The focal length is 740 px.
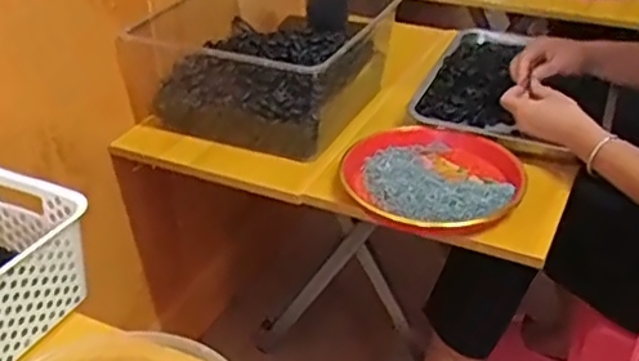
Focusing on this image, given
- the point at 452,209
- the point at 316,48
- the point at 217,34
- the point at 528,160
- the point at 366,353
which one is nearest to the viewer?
the point at 452,209

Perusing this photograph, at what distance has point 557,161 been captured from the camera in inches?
37.23

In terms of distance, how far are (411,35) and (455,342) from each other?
0.575 metres

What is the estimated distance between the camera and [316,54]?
102.9cm

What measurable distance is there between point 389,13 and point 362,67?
14.7cm

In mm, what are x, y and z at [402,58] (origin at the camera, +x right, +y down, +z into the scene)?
(156, -229, 1393)

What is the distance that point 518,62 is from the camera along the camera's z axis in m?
0.999

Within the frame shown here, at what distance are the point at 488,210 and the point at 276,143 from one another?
11.73 inches

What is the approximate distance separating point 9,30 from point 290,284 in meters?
0.670

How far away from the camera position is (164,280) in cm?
133.3

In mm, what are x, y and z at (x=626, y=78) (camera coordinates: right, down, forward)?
(452, -150, 1085)

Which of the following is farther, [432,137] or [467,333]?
[467,333]

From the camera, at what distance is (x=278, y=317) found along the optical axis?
1349 mm

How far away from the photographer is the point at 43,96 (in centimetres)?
89.8

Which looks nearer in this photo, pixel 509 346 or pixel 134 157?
pixel 134 157

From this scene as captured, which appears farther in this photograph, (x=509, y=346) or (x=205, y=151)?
(x=509, y=346)

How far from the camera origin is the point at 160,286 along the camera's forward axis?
4.386 feet

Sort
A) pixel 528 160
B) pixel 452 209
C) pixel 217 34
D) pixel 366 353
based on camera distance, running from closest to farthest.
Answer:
1. pixel 452 209
2. pixel 528 160
3. pixel 217 34
4. pixel 366 353

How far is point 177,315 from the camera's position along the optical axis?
1360mm

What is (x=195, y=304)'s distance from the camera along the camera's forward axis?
1.358 meters

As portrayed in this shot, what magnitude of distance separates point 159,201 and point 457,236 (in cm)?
60.7

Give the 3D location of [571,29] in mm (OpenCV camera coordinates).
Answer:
(533, -320, 1565)

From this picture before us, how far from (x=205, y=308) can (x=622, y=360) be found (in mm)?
732
